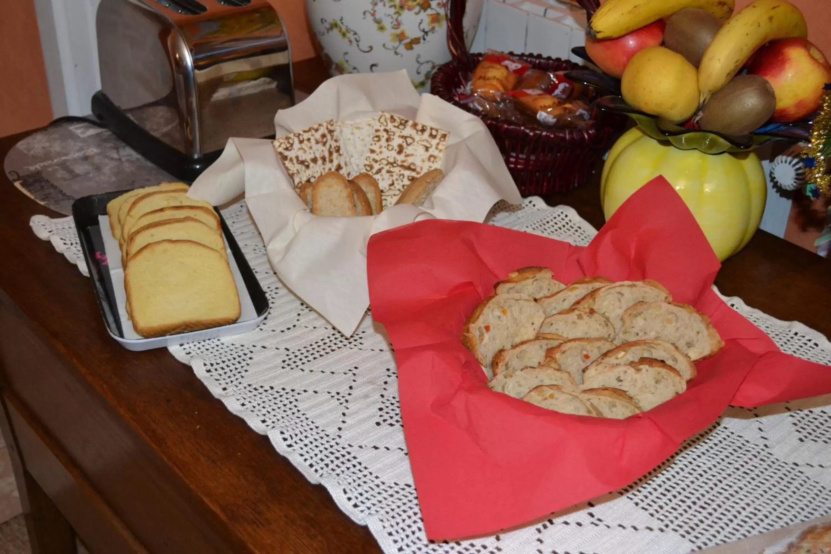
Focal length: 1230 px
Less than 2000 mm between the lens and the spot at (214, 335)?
yes

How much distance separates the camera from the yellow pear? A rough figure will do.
1119 mm

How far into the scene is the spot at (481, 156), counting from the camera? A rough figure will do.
1248 mm

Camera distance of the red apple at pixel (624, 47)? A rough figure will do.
1188 mm

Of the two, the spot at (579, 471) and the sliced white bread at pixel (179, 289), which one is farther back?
the sliced white bread at pixel (179, 289)

